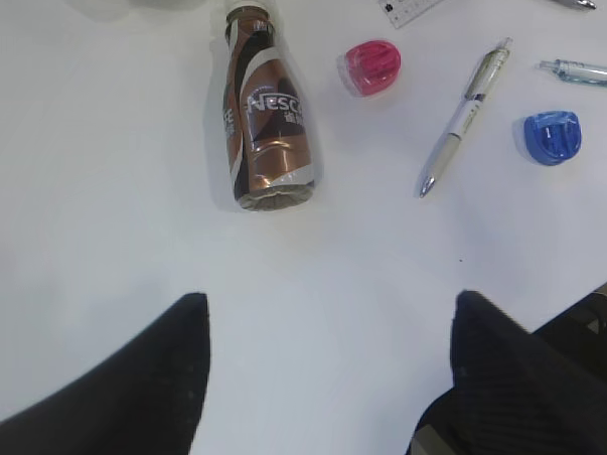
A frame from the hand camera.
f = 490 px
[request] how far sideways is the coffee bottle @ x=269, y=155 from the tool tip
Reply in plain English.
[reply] The horizontal offset in the image from the tool tip to the coffee bottle @ x=269, y=155 is 3.9 centimetres to the left.
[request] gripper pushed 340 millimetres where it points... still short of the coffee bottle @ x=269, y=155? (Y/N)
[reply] N
